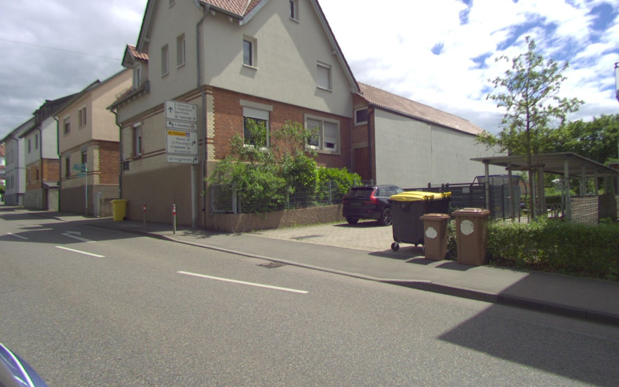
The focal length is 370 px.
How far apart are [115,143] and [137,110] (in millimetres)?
7819

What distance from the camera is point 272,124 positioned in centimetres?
1648

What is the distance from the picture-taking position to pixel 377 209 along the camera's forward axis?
1461cm

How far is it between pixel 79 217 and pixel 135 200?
17.0ft

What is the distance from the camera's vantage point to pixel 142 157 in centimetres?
1845

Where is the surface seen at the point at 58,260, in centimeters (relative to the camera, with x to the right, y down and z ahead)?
(-546, 141, 827)

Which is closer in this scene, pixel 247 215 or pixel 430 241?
pixel 430 241

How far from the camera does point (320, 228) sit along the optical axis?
13.9 metres

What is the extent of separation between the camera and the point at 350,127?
20345 millimetres

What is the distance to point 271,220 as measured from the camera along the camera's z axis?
1408cm

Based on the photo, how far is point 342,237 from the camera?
1093 cm

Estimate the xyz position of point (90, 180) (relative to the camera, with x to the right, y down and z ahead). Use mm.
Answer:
(-14059, -828, 24373)

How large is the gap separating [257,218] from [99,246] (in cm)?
503

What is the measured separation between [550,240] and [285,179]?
8.31m

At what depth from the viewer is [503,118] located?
29.5ft

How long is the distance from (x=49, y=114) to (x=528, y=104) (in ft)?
129

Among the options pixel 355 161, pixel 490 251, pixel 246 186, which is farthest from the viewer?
pixel 355 161

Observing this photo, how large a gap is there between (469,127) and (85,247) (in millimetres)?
29867

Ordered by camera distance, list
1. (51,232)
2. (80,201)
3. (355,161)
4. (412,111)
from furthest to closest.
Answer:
(80,201), (412,111), (355,161), (51,232)

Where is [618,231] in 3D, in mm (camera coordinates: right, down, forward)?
(4872, 580, 5766)

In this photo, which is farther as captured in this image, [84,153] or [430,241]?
[84,153]

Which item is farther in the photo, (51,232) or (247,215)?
(51,232)

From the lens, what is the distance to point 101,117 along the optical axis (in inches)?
956
